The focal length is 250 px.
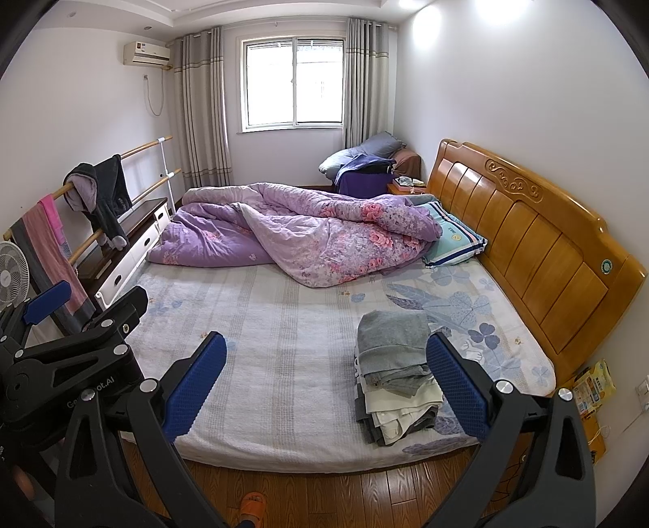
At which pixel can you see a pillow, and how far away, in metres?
(454, 239), 1.309 metres

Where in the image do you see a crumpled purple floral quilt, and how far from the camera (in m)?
(308,231), 1.264 m

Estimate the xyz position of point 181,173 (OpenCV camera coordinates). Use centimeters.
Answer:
(-211.4, -135.9, 308.8)

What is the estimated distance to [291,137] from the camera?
3.13m

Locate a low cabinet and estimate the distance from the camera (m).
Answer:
(134, 239), 1.833 m

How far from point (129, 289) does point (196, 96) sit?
2891mm

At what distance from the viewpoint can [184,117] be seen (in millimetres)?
2623

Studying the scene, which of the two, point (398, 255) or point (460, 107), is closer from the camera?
point (398, 255)

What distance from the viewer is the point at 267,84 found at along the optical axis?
8.965 ft

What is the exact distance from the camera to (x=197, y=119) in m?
2.69

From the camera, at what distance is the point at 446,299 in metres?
1.07

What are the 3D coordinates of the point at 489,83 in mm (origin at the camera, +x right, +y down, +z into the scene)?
(1102, -1209, 1042)

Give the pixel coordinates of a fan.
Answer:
[12,276]

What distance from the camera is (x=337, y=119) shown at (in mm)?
3124

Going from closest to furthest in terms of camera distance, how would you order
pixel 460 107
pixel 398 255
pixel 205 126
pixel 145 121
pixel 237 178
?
pixel 398 255 < pixel 460 107 < pixel 145 121 < pixel 205 126 < pixel 237 178

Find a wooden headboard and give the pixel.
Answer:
(539, 243)

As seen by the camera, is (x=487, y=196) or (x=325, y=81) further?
(x=325, y=81)

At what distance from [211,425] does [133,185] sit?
9.105ft

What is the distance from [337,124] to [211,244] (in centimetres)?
272.4

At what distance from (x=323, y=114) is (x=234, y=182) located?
162.3 cm

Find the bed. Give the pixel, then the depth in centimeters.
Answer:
(283,358), 83.5 centimeters

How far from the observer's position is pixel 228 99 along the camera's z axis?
269.2 cm

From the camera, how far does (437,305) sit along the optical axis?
104.5 centimetres
